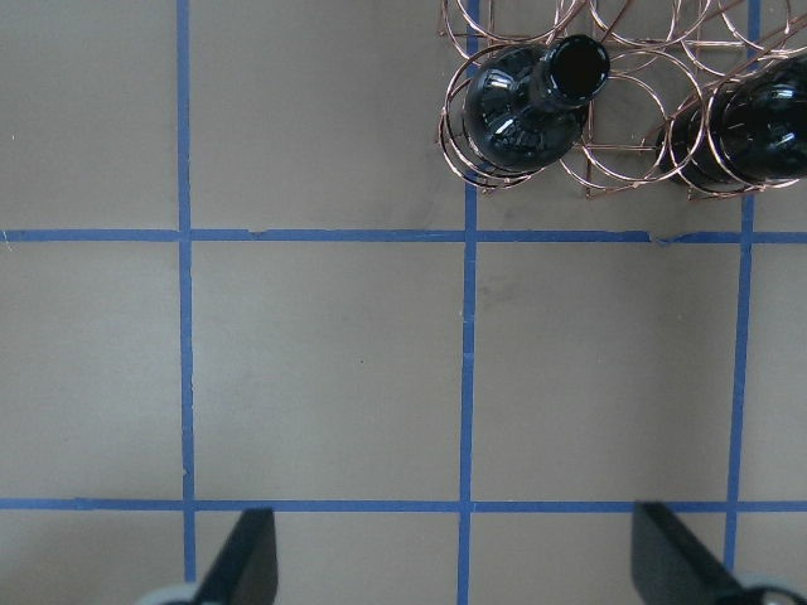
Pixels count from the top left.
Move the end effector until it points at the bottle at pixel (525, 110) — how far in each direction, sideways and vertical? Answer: right by 5.0 cm, up by 14.6 cm
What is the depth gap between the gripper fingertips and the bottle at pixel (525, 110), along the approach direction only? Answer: ~16.1 cm
